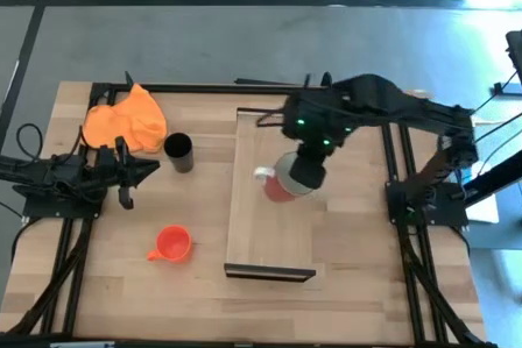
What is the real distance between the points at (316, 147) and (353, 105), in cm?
14.8
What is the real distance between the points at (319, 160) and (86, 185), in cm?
53.1
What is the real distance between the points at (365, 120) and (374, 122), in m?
0.02
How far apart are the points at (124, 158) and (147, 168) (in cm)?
7.2
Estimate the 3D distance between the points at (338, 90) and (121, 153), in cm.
54.4
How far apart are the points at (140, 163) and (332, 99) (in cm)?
49.3
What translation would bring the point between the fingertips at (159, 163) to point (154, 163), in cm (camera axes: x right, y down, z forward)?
-1.1, 0.0, -0.2
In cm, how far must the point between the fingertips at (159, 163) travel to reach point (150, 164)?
2.0
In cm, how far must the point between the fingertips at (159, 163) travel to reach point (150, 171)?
2.7
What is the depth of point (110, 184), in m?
0.87
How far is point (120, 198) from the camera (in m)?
0.82
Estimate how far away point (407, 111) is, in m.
0.58
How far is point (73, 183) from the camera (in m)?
0.81
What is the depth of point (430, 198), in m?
0.90
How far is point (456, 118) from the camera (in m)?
0.62
